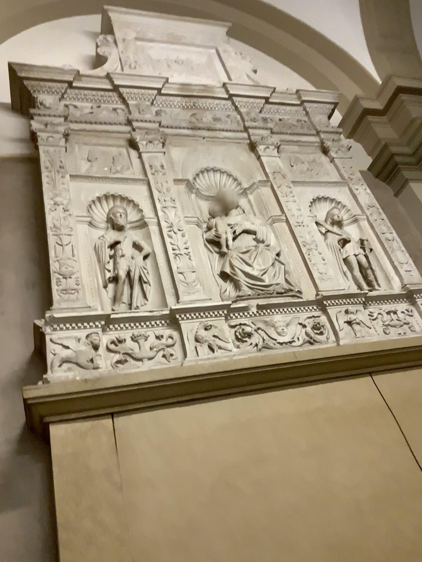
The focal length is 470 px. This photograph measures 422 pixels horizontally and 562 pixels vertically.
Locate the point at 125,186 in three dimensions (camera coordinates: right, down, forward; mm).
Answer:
(-485, -522, 2629)

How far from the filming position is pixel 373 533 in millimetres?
1771

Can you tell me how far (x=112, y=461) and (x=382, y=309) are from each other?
1.61 m

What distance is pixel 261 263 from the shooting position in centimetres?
252

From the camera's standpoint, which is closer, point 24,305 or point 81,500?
point 81,500

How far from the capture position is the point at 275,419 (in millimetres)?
1942

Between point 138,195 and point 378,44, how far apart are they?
277 cm

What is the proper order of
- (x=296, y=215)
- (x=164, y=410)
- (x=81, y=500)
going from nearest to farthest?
1. (x=81, y=500)
2. (x=164, y=410)
3. (x=296, y=215)

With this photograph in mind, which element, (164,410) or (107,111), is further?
(107,111)

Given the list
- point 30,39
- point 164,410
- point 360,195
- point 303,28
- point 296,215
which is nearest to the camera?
point 164,410

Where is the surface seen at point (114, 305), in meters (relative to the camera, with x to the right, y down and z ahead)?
(-0.45, 0.12, 2.16)

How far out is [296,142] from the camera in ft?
10.9

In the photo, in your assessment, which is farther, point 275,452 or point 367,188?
point 367,188

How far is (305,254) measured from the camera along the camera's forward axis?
8.67 ft

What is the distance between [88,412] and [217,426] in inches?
19.9

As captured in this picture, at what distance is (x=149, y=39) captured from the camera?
361cm

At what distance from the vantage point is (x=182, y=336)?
2.10 meters

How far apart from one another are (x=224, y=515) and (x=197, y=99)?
2620 mm

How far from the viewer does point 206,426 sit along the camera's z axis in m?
1.85

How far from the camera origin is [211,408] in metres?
1.90

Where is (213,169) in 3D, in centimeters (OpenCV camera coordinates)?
(1, -70, 296)

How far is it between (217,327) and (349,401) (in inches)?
26.6

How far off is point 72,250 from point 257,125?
1.71 m
